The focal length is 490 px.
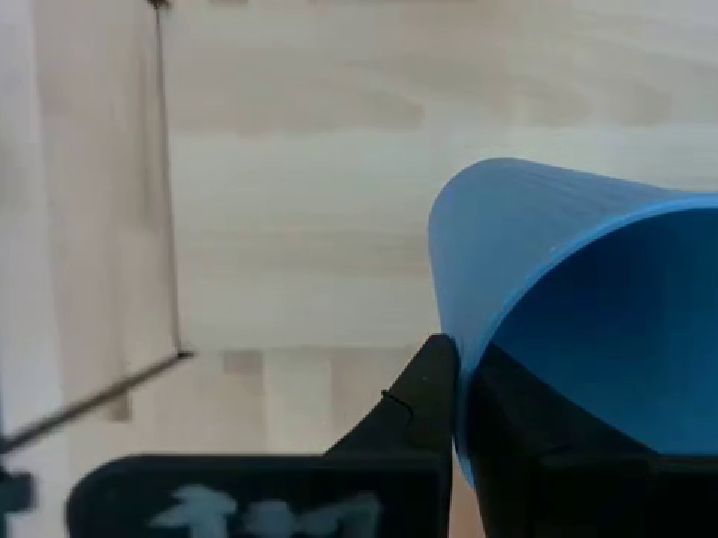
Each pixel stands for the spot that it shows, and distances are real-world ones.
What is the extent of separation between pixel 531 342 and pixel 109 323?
29.4 cm

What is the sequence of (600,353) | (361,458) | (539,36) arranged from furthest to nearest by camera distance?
(539,36), (600,353), (361,458)

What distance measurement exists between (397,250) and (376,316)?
40 millimetres

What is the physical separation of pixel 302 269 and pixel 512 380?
0.704ft

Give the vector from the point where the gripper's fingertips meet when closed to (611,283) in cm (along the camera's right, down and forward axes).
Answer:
(6.0, -1.4, 4.2)

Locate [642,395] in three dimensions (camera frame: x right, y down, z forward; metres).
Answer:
(0.079, 0.035, 0.127)

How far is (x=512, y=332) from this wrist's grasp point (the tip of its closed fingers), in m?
0.06

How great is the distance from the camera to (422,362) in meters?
0.09

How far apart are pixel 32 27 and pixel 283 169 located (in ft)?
0.67

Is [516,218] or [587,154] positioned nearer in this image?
[516,218]

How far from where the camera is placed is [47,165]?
13.44 inches

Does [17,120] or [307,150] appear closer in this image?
[307,150]

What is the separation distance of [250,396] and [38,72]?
0.26 meters

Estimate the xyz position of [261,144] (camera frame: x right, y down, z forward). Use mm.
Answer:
(-55, -71, 281)

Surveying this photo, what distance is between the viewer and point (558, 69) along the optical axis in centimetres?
25.9

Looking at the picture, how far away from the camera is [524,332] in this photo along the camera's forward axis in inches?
6.40

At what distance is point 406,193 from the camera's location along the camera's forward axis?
10.79 inches

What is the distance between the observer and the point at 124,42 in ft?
1.08

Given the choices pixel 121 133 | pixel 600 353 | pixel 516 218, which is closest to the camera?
pixel 516 218

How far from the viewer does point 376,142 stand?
0.27 meters

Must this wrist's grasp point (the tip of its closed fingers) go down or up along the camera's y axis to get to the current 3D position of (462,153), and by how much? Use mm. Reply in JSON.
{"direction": "up", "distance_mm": 84}

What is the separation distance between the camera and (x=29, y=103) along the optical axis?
33.9 centimetres

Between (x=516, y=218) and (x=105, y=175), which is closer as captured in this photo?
(x=516, y=218)

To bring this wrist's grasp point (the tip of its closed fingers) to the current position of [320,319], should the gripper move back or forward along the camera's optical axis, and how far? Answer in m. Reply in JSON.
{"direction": "forward", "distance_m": 0.177}

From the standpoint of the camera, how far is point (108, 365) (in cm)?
34.8

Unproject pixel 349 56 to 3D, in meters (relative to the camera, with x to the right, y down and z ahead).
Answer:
(-0.005, -0.119, 0.271)
